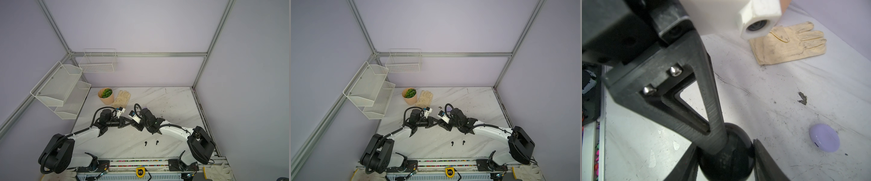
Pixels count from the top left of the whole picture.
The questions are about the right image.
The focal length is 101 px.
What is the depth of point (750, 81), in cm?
26.9
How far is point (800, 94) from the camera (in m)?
0.257
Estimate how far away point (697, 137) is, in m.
0.073
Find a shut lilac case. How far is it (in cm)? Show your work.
Location: (824, 137)
Opposite edges: (816, 145), (833, 129)
Size in pixels = √((833 - 816)² + (145 - 129)²) = 23 px
Physical size ≈ 4.9 cm
Depth = focal length · physical size / size in pixels = 101 · 4.9 / 23 = 21.5 cm
